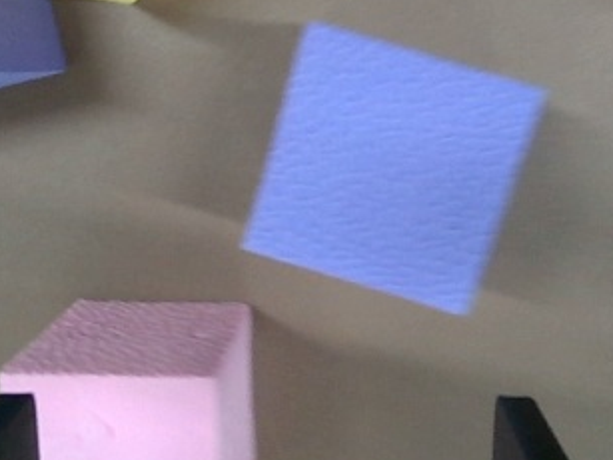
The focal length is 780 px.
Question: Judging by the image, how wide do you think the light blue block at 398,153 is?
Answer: around 6.0 centimeters

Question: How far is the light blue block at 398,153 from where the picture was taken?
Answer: around 19.2 centimeters

